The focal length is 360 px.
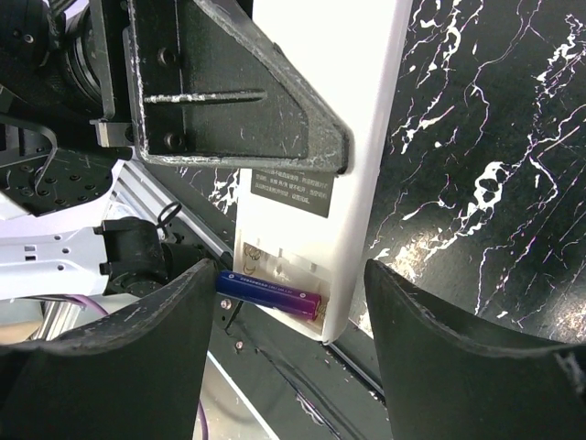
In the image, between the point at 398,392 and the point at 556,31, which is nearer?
the point at 398,392

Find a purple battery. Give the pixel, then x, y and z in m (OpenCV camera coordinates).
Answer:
(269, 291), at (-0.010, 0.026, 0.138)

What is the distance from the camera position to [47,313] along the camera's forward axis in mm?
815

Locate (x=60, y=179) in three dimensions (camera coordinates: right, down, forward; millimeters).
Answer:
(-149, -28, 225)

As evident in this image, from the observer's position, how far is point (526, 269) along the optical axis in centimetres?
29.0

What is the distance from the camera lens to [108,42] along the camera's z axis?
0.134 meters

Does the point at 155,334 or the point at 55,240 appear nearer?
the point at 155,334

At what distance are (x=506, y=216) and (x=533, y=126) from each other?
3.11 inches

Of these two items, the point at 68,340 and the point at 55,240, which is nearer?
the point at 68,340

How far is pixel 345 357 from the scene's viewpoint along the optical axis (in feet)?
1.239

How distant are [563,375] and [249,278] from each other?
0.113 meters

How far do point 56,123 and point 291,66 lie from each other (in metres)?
0.171

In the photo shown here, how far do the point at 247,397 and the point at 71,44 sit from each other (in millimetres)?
399

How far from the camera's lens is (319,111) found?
10.4 centimetres

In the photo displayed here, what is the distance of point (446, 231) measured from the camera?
331 mm

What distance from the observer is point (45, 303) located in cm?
82.9

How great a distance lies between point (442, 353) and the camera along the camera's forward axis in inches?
2.89

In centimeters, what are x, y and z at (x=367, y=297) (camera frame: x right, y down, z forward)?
(2.9, 3.0, 14.6)
